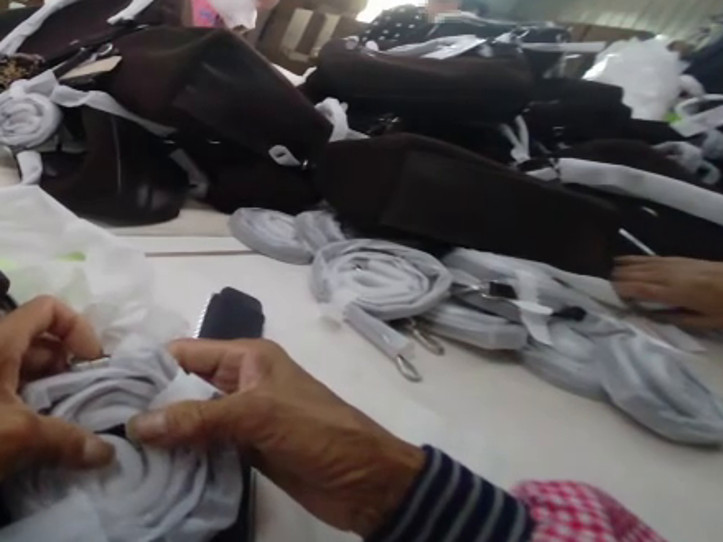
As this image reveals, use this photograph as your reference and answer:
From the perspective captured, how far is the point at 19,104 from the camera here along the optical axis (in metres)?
0.471

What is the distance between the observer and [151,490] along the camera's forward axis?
275mm

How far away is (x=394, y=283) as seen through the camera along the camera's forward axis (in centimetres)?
55.8

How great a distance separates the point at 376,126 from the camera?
935 mm

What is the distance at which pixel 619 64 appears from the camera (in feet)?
7.624

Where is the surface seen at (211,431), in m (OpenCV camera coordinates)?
(-0.070, 0.097, 0.273)

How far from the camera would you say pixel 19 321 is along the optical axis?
23.0 centimetres

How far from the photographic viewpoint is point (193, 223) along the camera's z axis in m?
0.578

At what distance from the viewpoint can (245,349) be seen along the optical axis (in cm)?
31.0

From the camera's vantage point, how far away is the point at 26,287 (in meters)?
0.316
